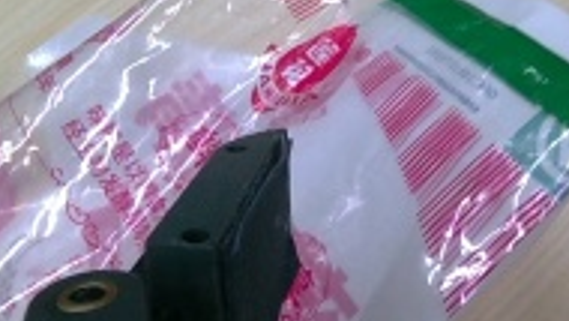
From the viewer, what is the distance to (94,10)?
0.816 ft

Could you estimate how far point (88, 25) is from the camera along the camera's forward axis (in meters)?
0.244

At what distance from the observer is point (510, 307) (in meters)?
0.145

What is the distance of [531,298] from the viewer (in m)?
0.145

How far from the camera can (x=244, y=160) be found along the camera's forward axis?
0.312ft

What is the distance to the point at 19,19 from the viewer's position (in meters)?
0.256

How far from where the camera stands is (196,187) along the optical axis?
0.292 ft

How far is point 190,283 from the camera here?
0.075m
